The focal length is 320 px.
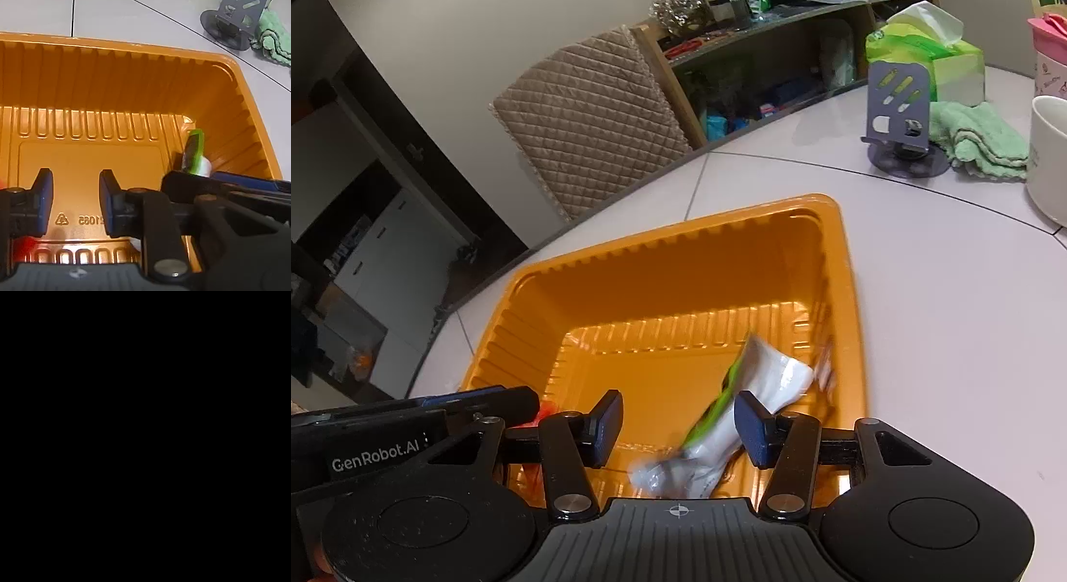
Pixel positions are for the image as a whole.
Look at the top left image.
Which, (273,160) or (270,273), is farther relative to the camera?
(273,160)

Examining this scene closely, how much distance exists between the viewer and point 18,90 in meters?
0.260

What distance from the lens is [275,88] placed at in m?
0.431

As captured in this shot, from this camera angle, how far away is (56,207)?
0.243 meters

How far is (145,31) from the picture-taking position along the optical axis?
0.395 metres

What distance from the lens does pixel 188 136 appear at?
1.063 ft

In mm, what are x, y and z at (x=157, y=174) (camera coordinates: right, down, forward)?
(11, 27, 291)

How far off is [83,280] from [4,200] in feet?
0.142

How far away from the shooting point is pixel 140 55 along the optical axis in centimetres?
26.7

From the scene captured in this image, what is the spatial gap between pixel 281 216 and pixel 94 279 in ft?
0.301

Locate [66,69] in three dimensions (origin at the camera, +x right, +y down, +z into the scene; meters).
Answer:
(-0.066, -0.063, 0.258)

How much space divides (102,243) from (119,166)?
2.82 inches

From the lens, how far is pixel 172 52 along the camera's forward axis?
11.03 inches

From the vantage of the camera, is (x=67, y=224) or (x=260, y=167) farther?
(x=260, y=167)

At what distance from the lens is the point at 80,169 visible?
0.267 metres

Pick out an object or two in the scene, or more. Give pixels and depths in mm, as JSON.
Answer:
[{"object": "green cloth", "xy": [275, 37], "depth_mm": 436}, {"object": "phone stand", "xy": [238, 6], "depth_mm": 402}, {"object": "orange plastic tray", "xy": [85, 66], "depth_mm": 261}]

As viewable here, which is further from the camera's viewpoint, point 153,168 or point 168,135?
point 168,135
